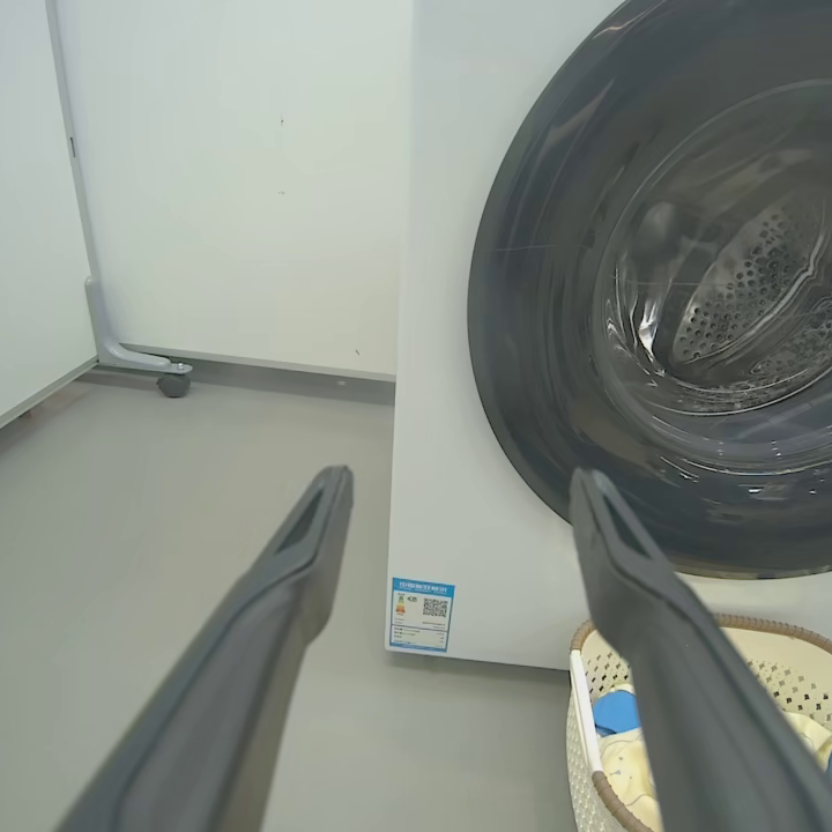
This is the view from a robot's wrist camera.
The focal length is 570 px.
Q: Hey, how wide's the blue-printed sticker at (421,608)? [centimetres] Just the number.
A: 6.3
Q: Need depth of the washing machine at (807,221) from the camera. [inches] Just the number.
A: 17.1
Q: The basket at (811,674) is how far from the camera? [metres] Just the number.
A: 0.543
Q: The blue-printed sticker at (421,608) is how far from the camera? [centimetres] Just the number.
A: 57.8
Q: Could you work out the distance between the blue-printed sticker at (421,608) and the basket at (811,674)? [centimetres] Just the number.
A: 38.6
